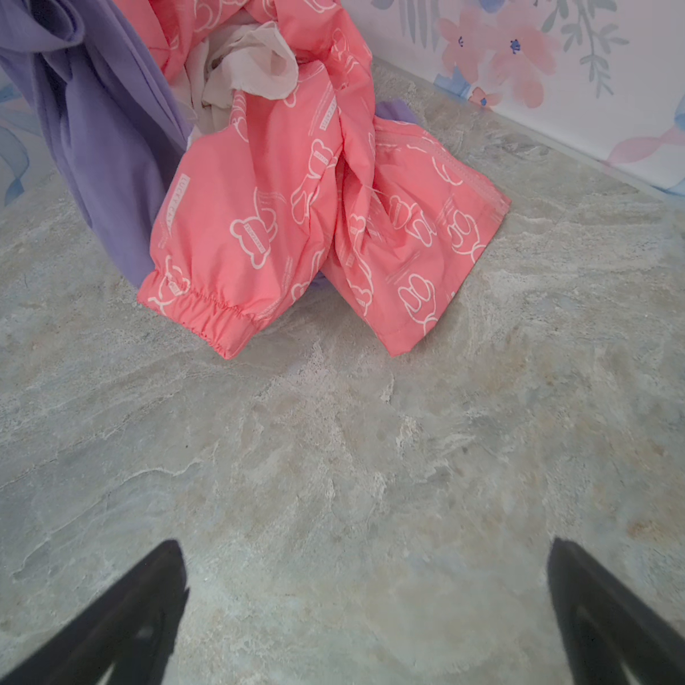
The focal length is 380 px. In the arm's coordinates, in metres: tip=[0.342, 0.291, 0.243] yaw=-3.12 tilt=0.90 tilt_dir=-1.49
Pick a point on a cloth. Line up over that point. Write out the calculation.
Cloth: at (71, 53)
Where the gripper would land: (387, 541)
Error right in the image ~ -0.172 m
Error up in the image ~ 0.245 m
Image right, in the arm's axes = (cos(yaw), sin(yaw)) = (cos(-3.12), sin(-3.12)) = (-1.000, -0.022)
Image up, in the arm's axes = (-sin(yaw), cos(yaw)) = (0.022, -1.000)
Move = error right * image right + error up * image up = -0.172 * (-1.000, -0.022) + 0.245 * (0.022, -1.000) = (0.177, -0.241) m
Target = tip + move = (0.342, 0.291) + (0.177, -0.241) = (0.519, 0.050) m
Length of the move = sqrt(0.177**2 + (-0.241)**2) = 0.299 m
Lined up before the move (within 0.02 m)? 0.299 >= 0.02, so no
